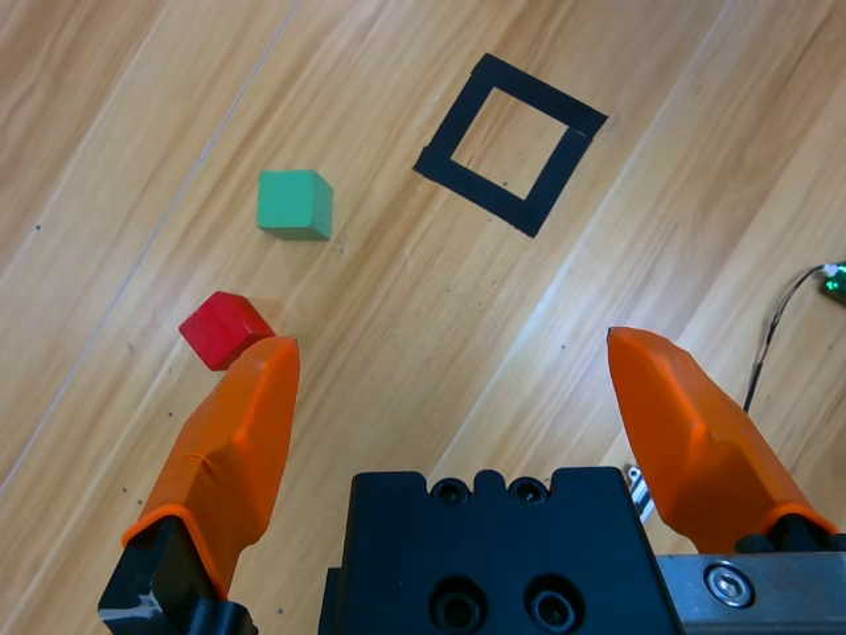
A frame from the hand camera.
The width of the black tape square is 10 cm.
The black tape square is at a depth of 38 cm.
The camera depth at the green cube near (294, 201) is 35 cm.
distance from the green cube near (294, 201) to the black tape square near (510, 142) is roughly 16 cm
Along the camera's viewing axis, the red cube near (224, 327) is 35 cm out.
